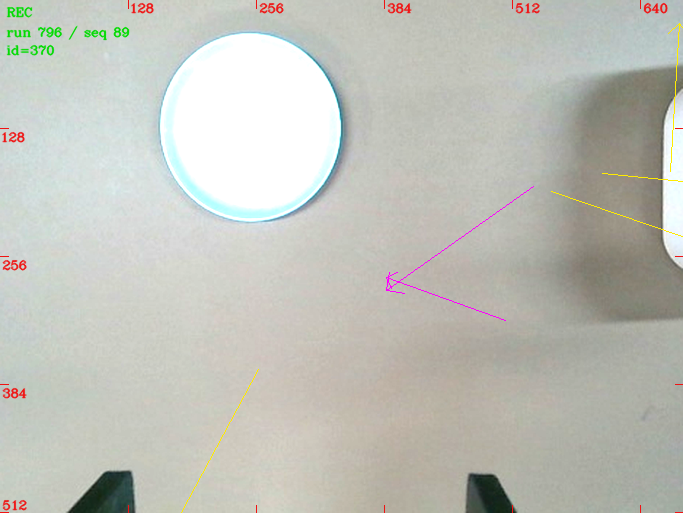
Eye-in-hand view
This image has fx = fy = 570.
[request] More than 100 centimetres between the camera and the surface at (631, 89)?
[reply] No
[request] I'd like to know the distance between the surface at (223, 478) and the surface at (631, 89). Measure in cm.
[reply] Roughly 61 centimetres in a straight line.
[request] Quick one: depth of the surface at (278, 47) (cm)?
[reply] It's about 58 centimetres away.
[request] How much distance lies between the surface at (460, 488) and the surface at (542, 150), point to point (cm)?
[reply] Just about 38 centimetres.
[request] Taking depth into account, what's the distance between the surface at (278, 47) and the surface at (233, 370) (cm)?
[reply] Best guess: 35 centimetres.
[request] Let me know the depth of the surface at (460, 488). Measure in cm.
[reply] That's 63 centimetres.
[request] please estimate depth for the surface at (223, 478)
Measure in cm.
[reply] It's 64 centimetres away.
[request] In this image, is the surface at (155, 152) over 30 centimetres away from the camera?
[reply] Yes
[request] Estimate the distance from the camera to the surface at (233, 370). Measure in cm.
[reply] Around 63 centimetres.
